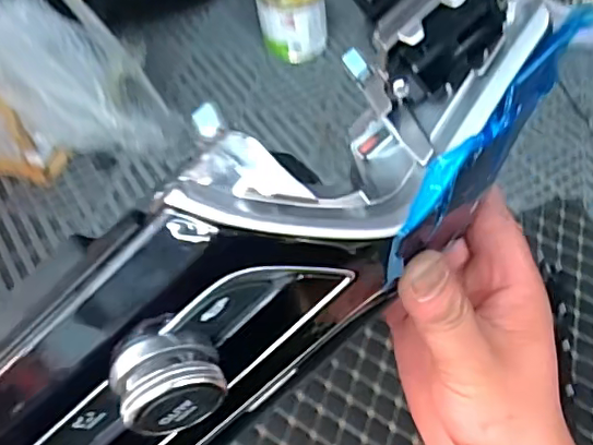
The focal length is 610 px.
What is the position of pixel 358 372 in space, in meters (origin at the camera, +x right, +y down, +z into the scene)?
(0.045, 0.109, 0.430)

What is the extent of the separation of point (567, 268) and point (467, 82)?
3.381ft

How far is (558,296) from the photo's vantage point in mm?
1079

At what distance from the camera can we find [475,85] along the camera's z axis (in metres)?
0.217

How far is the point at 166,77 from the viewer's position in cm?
160.9

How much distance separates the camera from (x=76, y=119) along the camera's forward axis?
1.347m

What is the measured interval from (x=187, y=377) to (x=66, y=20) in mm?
1239

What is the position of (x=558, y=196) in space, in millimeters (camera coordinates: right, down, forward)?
(568, -57, 1263)

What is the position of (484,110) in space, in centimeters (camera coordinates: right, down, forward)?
(6.8, -4.0, 21.6)

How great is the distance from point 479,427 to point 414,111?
133 mm

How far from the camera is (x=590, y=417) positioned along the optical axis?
0.924 m

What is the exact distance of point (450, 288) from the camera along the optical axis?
22.7 centimetres

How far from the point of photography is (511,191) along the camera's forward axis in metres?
1.299

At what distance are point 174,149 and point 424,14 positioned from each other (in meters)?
1.324

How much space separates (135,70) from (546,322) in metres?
1.253

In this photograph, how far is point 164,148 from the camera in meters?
1.470

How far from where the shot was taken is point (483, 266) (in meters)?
0.271
